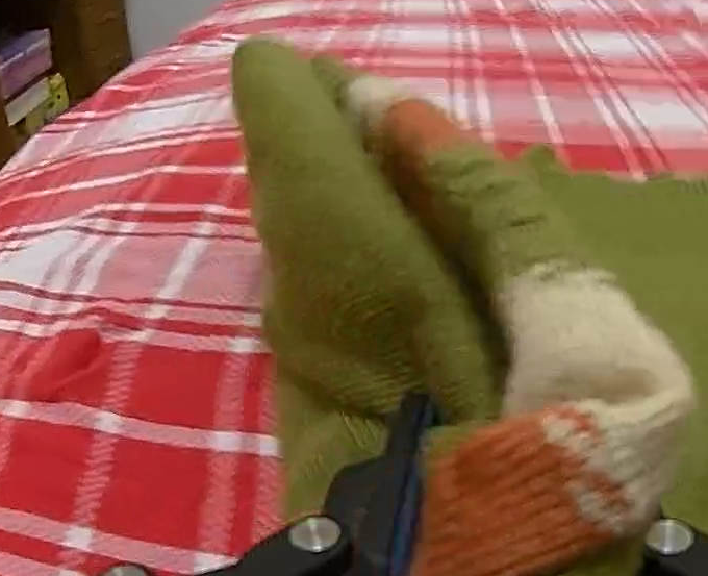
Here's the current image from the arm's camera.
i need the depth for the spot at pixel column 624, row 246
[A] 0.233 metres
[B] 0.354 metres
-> A
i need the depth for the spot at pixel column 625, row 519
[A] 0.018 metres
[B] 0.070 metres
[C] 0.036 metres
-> B
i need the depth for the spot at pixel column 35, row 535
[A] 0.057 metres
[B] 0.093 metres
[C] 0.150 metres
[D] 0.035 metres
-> C
